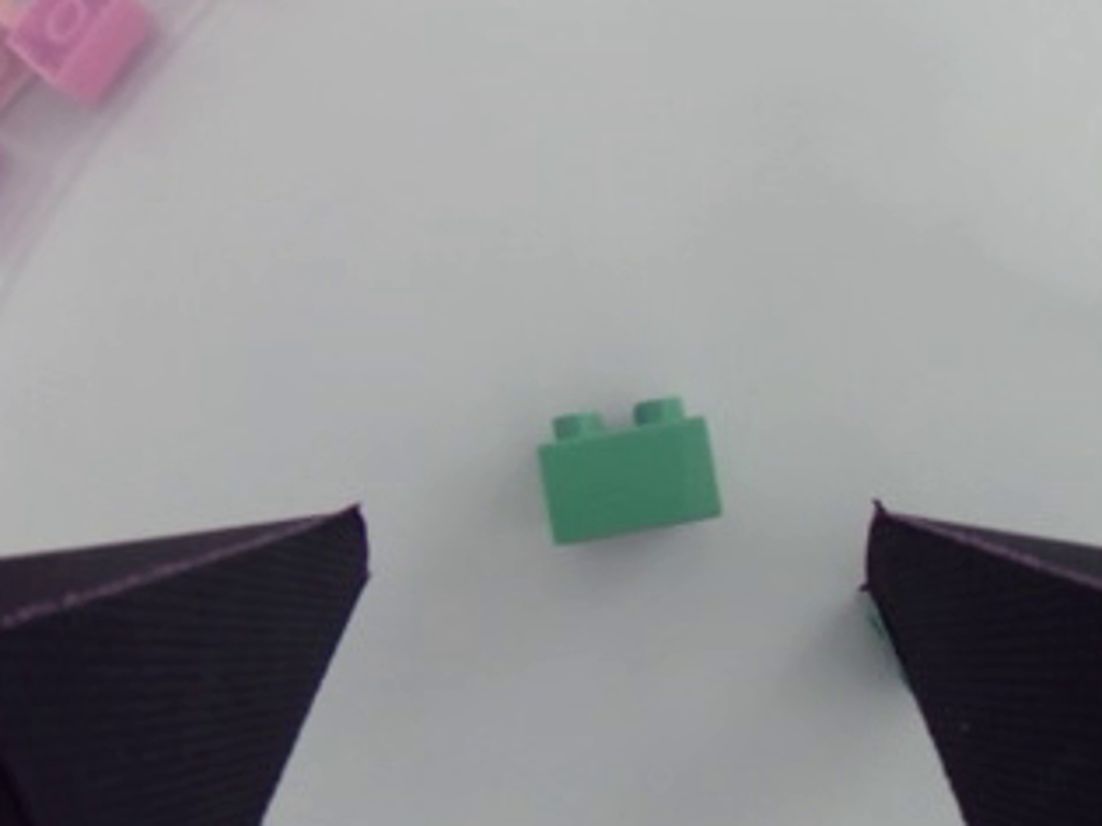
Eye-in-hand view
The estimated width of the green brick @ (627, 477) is 1.9 cm.
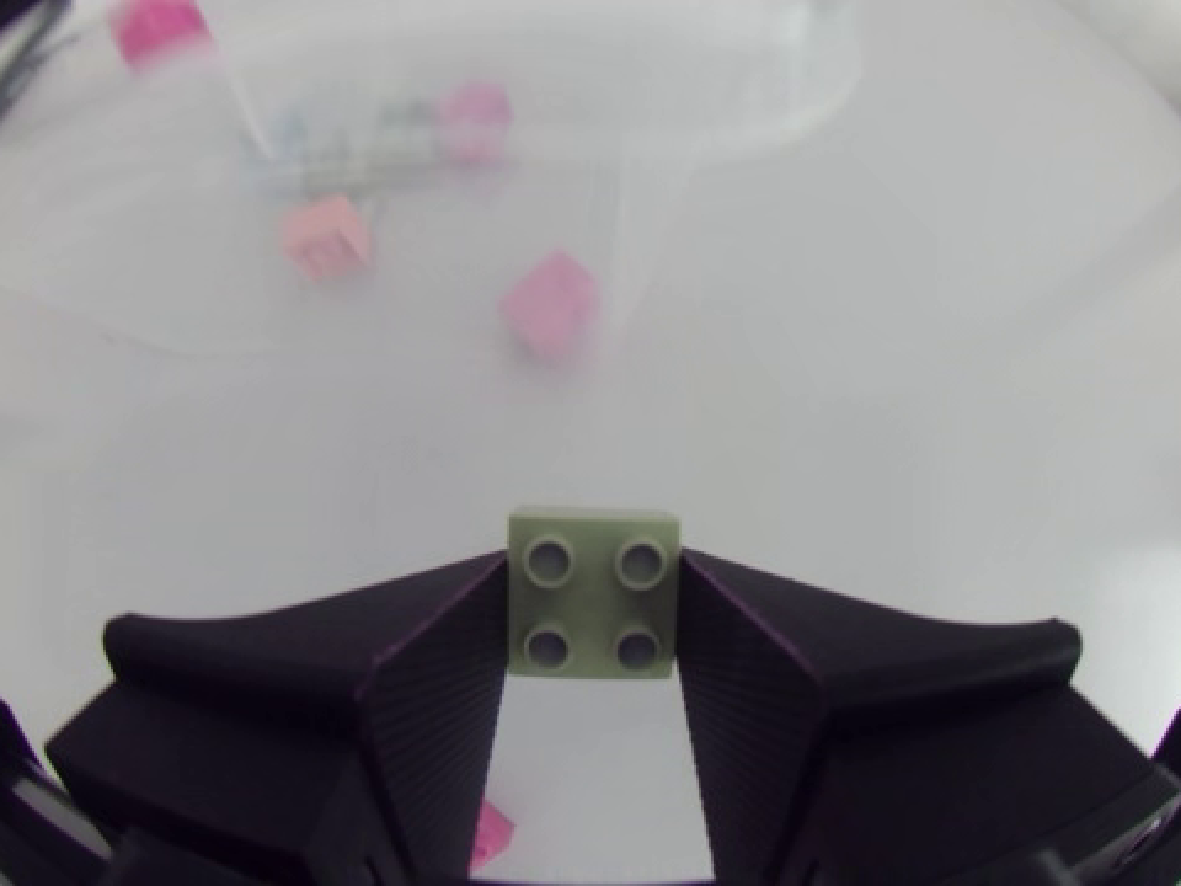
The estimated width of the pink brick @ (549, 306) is 3.2 cm.
